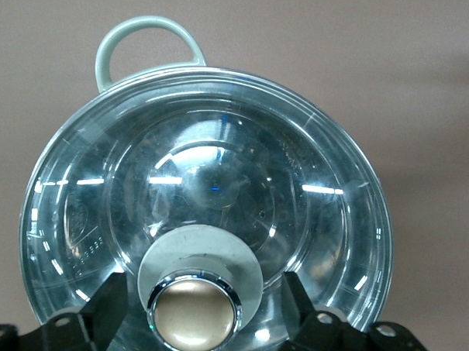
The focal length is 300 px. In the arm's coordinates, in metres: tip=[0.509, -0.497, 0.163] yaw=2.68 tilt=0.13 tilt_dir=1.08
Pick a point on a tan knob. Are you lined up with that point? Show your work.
Tan knob: pixel (193, 317)
Where the gripper would land: (204, 281)
Offset right in the image ≈ -0.004 m
Offset up in the image ≈ -0.002 m
Image right, in the arm's axes = (cos(yaw), sin(yaw)) = (cos(2.68), sin(2.68)) = (-0.895, 0.445)
Image up, in the arm's axes = (-sin(yaw), cos(yaw)) = (-0.445, -0.895)
Move = offset right · image right + offset up · image up = -0.004 · (-0.895, 0.445) + (-0.002) · (-0.445, -0.895) = (0.004, 0.000) m
Goal = tip + move = (0.509, -0.497) + (0.004, 0.000) = (0.513, -0.497) m
Length of the move = √(0.004² + 0.000²) = 0.004 m
Lined up (within 0.02 m)? 0.004 < 0.02, so yes
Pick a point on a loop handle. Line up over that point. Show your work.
Loop handle: pixel (149, 39)
Where the gripper would land: (204, 281)
Offset right in the image ≈ -0.062 m
Offset up in the image ≈ 0.160 m
Image right, in the arm's axes = (cos(yaw), sin(yaw)) = (cos(2.68), sin(2.68)) = (-0.895, 0.445)
Image up, in the arm's axes = (-sin(yaw), cos(yaw)) = (-0.445, -0.895)
Move = offset right · image right + offset up · image up = -0.062 · (-0.895, 0.445) + 0.160 · (-0.445, -0.895) = (-0.016, -0.171) m
Goal = tip + move = (0.509, -0.497) + (-0.016, -0.171) = (0.493, -0.668) m
Length of the move = √((-0.016)² + (-0.171)²) = 0.172 m
Lined up already (within 0.02 m)? 0.172 ≥ 0.02, so no
